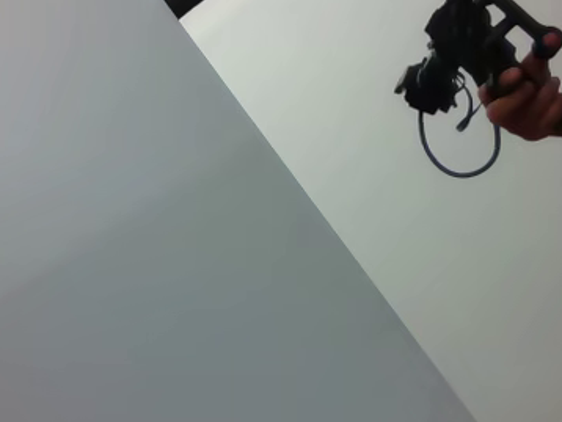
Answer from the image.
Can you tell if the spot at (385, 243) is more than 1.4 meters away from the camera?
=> Yes.
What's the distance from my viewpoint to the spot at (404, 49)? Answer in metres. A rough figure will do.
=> 3.1 meters.
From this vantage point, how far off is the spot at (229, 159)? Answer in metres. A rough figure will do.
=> 0.9 meters.
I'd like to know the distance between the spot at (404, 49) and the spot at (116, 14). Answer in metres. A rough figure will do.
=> 2.2 meters.
